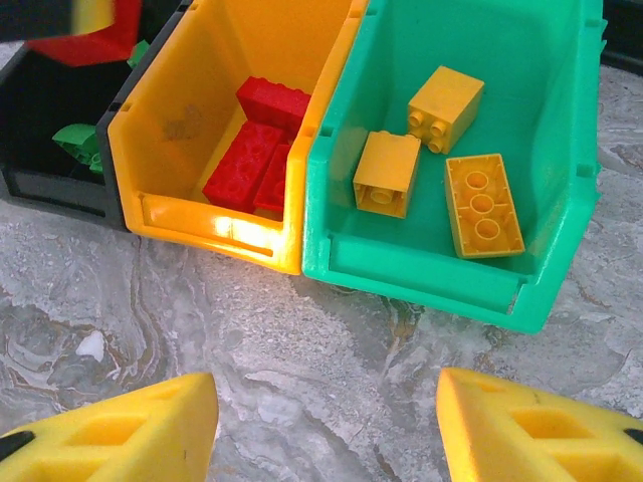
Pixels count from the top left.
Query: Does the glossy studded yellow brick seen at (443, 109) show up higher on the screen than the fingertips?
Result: Yes
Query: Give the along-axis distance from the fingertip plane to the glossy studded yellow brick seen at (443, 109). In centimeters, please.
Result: 18.1 cm
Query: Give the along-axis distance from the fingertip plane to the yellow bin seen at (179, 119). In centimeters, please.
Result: 19.9 cm
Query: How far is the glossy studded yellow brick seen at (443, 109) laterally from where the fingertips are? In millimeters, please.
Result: Right 73 mm
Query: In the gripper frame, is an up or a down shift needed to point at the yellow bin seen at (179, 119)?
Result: Up
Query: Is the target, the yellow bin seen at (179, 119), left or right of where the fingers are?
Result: Left
